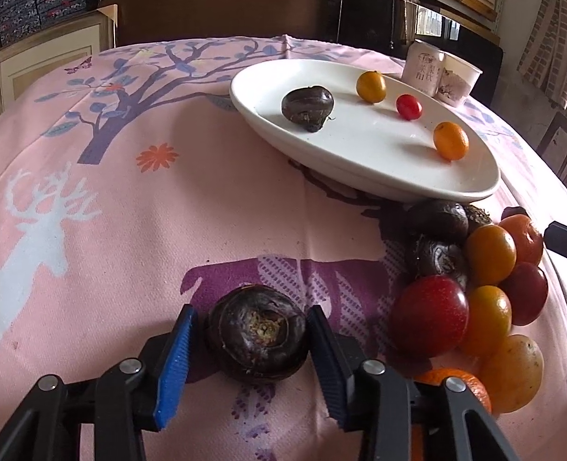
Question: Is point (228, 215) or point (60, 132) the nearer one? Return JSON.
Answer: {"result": "point (228, 215)"}

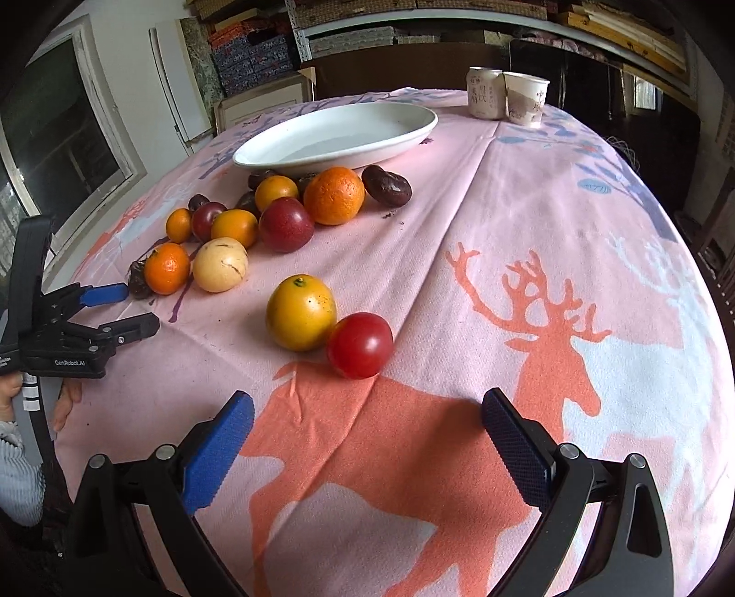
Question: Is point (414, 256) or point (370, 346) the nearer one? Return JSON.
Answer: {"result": "point (370, 346)"}

